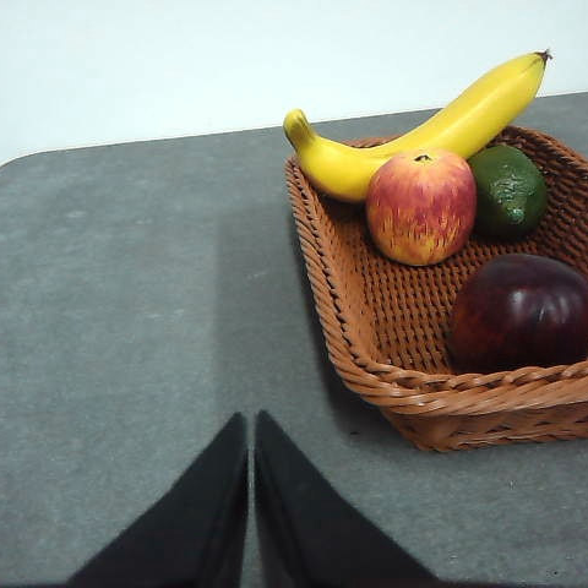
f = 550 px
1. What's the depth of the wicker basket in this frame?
33.6 cm.
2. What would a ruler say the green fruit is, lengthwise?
6.8 cm end to end.
